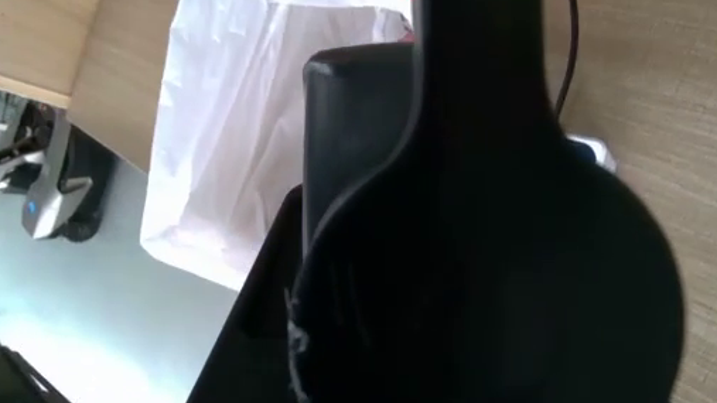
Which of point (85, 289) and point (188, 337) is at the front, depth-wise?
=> point (188, 337)
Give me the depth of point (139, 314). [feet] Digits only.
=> 5.3
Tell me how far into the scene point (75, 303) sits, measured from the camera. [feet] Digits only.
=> 5.9
